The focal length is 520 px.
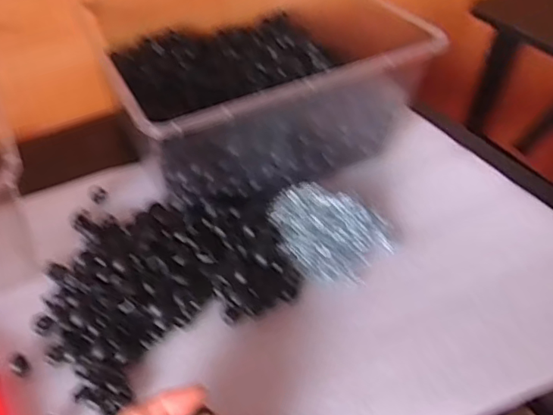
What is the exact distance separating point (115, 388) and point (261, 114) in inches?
13.07

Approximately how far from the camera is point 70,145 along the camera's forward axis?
2.124 feet

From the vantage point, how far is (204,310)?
44.6 cm

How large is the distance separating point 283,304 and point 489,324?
0.539 ft

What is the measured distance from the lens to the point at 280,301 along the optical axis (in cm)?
46.1

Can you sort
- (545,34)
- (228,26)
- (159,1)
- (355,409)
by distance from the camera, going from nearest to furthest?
(355,409)
(159,1)
(228,26)
(545,34)

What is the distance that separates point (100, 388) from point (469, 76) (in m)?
0.804

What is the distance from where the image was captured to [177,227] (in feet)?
1.581

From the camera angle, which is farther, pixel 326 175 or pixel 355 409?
pixel 326 175

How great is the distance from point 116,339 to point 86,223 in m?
0.144

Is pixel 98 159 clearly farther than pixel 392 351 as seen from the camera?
Yes

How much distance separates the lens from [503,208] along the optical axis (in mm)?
553

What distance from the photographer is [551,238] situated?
523 mm

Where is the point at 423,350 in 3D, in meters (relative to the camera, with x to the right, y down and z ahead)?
(0.111, 0.114, 0.455)

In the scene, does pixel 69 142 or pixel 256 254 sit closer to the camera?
pixel 256 254

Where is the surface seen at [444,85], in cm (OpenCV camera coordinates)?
(27.8, -21.2, 97.9)

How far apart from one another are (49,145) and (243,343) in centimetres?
38.9

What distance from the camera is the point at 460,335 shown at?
1.536 feet

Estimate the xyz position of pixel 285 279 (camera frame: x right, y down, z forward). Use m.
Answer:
(0.005, 0.063, 0.475)

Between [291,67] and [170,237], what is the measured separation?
0.862 feet

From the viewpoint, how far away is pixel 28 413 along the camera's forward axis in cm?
37.2

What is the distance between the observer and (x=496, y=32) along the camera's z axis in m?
0.890

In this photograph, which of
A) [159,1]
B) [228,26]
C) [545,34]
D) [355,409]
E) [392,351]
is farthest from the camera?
[545,34]
